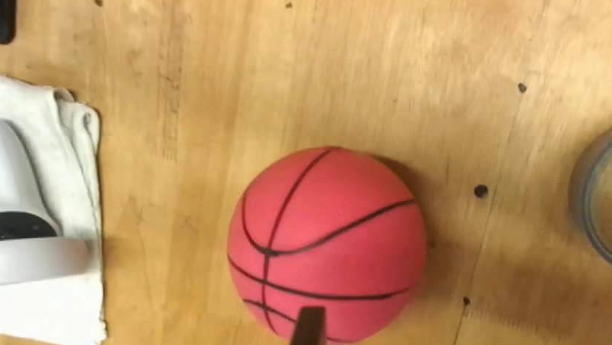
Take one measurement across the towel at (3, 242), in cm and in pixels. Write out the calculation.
Real span ≈ 20.9 cm
Opposite edges: (0, 77), (6, 333)
Apparent span = √((6 - 0)² + (333 - 77)²) = 256 px
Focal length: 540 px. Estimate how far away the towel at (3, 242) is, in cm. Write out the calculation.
Distance = focal length × real span / apparent span = 540 × 20.9 / 256 = 44.1 cm
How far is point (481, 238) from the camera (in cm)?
36.8
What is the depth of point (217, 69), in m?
0.382
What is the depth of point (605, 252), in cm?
31.7
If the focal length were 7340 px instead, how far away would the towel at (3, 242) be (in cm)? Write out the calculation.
Distance = focal length × real span / apparent span = 7340 × 20.9 / 256 = 599.2 cm
